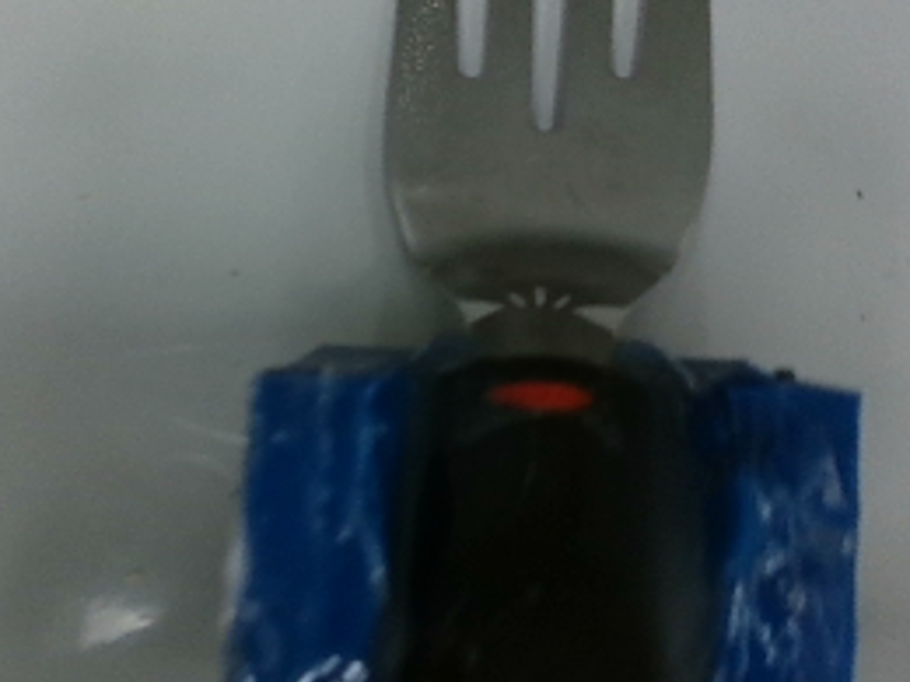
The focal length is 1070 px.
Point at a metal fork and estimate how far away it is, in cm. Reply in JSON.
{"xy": [540, 225], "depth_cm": 13.4}
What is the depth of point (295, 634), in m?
0.082
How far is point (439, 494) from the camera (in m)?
0.091
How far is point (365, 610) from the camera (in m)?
0.082
